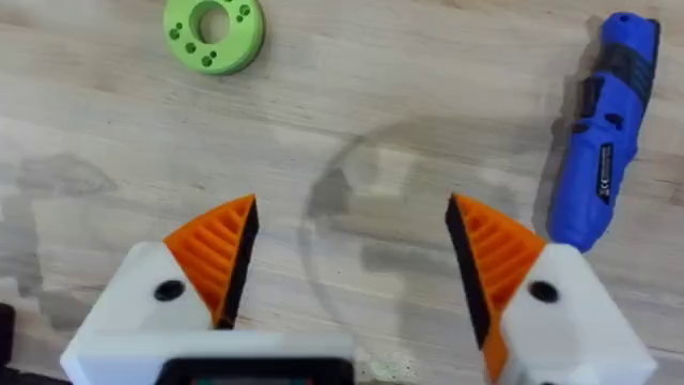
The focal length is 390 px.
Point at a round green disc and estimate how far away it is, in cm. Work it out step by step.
Position in the image: (224, 57)
Edges: (166, 36), (263, 36)
Span in the image = 263 - 166 = 97 px
True span: about 8.9 cm
Distance = focal length * true span / span in the image = 390 * 8.9 / 97 = 35.8 cm
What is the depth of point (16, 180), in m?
0.400
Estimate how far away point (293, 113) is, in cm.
37.7
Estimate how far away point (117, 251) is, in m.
0.403
